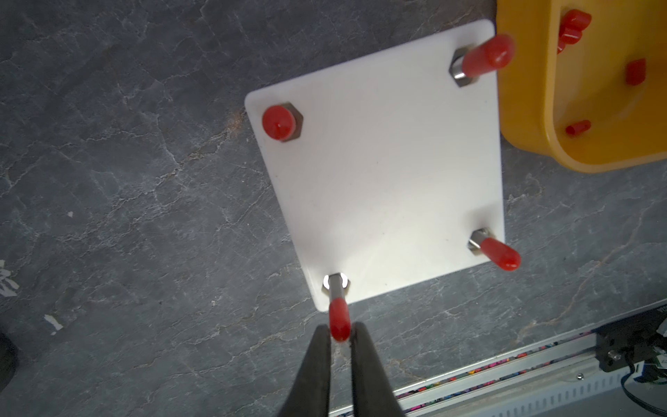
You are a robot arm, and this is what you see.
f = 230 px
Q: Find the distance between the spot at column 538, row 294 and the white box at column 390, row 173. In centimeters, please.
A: About 29.6 centimeters apart.
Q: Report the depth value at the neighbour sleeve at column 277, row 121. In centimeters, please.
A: Approximately 7.9 centimeters.
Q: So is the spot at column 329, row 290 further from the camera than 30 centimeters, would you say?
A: no
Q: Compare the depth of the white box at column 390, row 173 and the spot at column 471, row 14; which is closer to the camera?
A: The white box at column 390, row 173 is the nearer one.
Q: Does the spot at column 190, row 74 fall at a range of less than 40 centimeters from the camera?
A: yes
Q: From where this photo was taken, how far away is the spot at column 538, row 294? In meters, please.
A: Its depth is about 0.277 meters.
